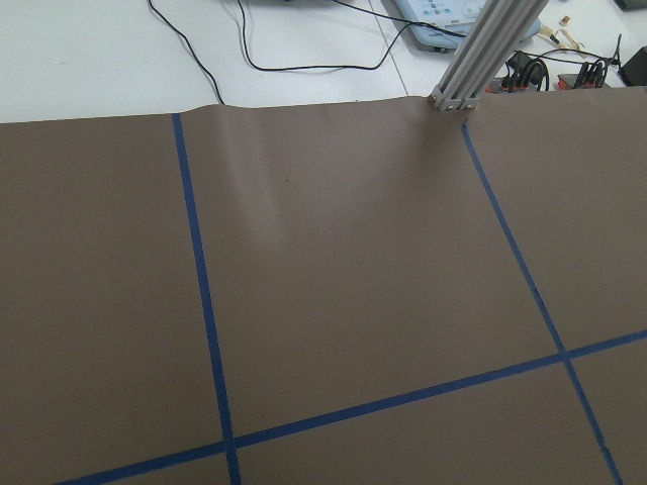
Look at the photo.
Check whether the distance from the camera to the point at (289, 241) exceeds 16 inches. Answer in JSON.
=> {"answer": true}
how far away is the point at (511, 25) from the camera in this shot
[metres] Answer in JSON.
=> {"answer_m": 0.562}
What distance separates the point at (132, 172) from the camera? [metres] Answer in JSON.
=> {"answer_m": 0.550}
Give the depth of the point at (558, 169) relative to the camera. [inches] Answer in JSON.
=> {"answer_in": 27.3}
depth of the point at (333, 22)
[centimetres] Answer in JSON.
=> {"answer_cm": 88.2}
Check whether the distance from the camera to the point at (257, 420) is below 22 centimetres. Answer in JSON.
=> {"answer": false}
